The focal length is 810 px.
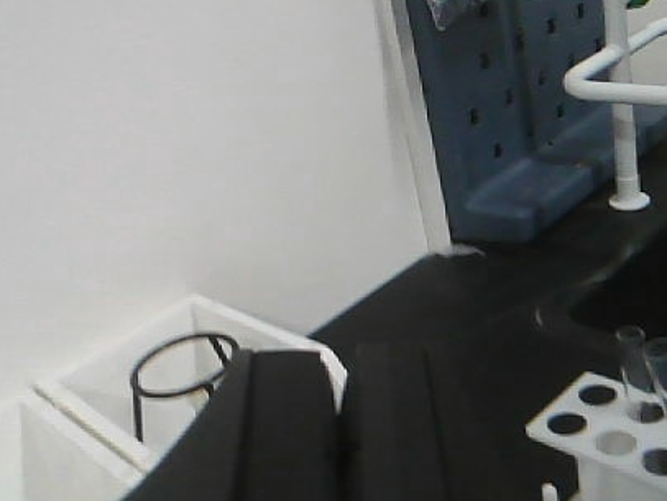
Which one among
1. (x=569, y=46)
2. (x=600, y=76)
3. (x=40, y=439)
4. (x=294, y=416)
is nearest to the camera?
(x=294, y=416)

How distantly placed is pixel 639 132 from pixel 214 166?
58.8 cm

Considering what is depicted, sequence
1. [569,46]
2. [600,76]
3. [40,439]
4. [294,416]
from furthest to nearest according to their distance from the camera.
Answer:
[569,46], [600,76], [40,439], [294,416]

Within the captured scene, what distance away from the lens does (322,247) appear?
0.843 metres

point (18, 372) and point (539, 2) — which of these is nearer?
point (18, 372)

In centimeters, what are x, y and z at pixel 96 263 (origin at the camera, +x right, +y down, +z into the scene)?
(-19.6, 1.1, 67.0)

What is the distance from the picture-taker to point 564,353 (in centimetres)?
72.8

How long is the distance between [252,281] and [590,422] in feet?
1.244

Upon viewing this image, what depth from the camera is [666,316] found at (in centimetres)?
91.5

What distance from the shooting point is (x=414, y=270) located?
923mm

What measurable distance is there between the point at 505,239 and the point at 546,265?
5.8 cm

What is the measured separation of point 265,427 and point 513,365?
649 millimetres

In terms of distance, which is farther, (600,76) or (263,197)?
(600,76)

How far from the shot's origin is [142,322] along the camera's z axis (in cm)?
71.3

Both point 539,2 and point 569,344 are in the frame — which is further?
point 539,2

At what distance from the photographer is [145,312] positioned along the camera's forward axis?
0.713 metres

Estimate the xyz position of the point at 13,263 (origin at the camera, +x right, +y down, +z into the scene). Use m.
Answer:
(-0.244, 0.010, 0.624)

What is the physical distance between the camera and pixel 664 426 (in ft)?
1.583

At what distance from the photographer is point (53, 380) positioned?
0.655m

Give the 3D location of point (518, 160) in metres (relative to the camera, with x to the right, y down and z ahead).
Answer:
(0.229, -0.112, 0.998)

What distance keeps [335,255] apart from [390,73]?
0.673 ft

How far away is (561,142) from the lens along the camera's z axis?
3.410ft

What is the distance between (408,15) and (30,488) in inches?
22.23
